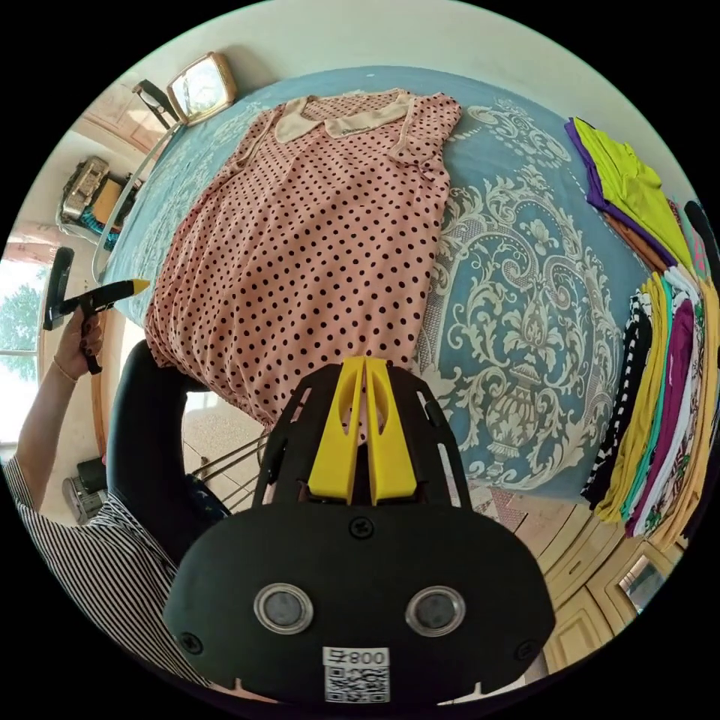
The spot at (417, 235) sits 10.3 in from the camera.
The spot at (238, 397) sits 13.8 in from the camera.
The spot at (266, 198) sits 12.0 in from the camera.
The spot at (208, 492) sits 15.7 in from the camera.
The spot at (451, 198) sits 10.4 in from the camera.
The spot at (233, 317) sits 12.0 in from the camera.
